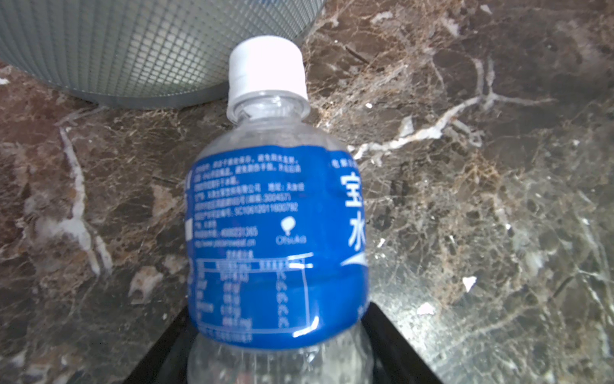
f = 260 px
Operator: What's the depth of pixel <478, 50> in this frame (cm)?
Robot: Approximately 17.1 centimeters
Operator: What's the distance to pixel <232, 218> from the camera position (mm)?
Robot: Approximately 64 millimeters
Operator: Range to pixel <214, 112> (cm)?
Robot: Approximately 13.1 centimeters
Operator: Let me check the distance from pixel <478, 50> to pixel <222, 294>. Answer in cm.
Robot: Approximately 20.0 centimeters
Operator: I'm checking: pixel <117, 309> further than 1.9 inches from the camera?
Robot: Yes
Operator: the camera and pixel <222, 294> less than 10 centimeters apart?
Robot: Yes
